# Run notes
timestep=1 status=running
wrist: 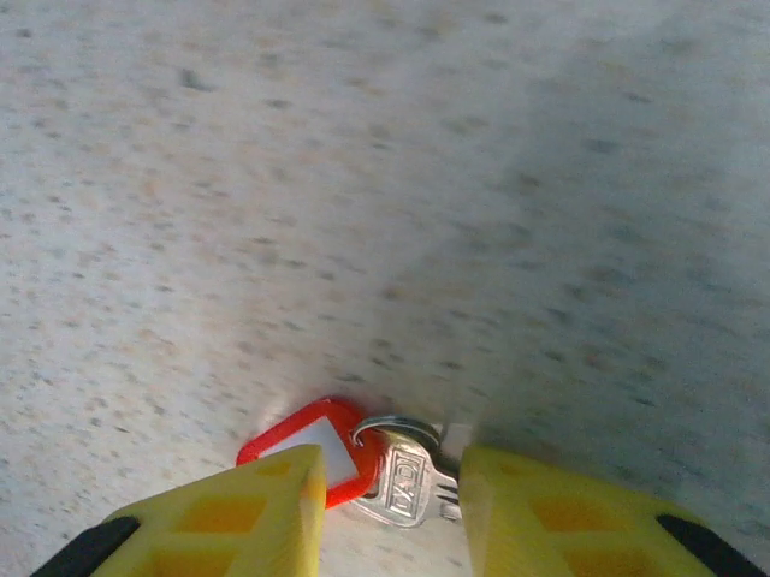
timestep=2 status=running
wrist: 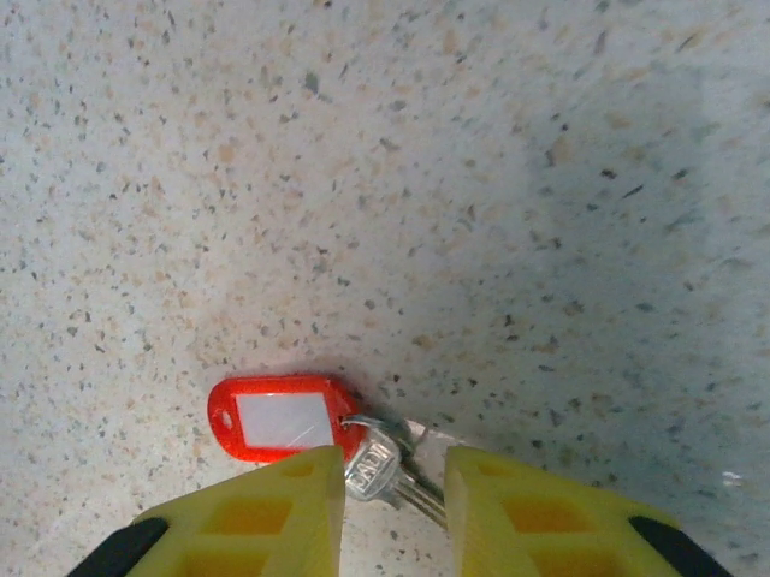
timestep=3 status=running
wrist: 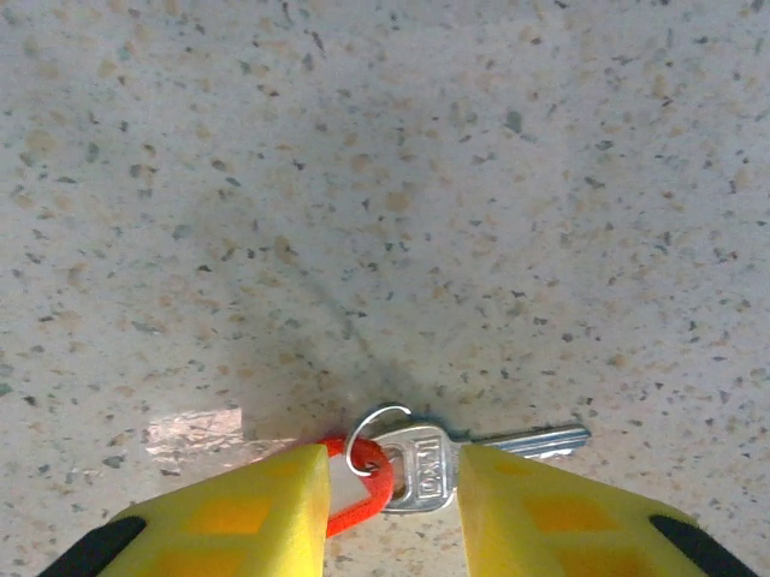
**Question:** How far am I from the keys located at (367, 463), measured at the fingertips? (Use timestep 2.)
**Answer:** 0.7 inches.

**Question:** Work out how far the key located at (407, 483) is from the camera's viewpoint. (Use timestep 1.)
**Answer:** 4.0 inches.

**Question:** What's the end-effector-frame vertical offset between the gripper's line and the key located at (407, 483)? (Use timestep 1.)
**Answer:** 0.4 inches down.

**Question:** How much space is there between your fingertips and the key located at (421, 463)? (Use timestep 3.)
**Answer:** 0.7 inches.

